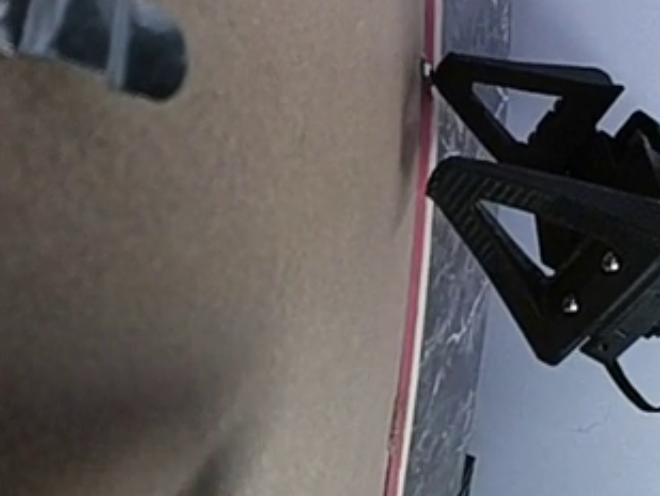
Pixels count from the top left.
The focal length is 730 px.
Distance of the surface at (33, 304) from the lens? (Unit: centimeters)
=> 10.7
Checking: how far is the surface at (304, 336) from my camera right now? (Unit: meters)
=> 0.229
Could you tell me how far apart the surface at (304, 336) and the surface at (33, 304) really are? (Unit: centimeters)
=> 12.9
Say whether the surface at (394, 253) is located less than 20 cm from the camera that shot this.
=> no
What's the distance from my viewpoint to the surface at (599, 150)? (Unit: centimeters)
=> 30.9
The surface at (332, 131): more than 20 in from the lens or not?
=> no
